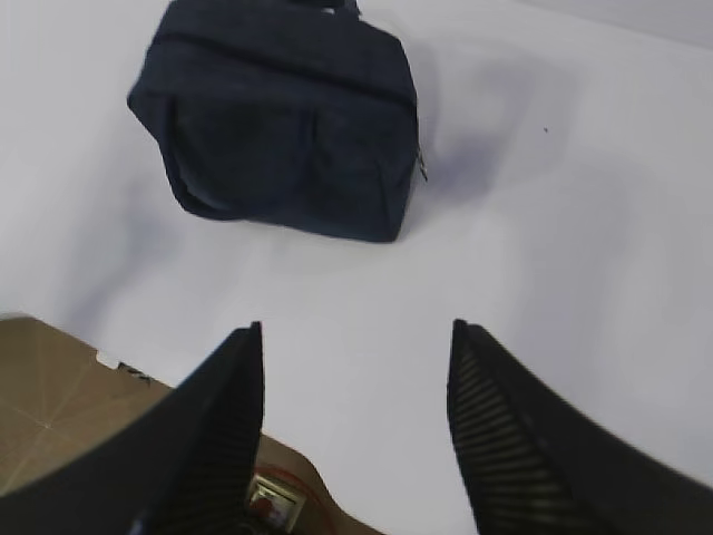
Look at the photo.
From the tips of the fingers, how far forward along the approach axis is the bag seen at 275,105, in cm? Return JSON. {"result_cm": 31.2}
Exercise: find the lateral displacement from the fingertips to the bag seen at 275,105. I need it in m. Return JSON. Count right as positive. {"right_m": -0.051}
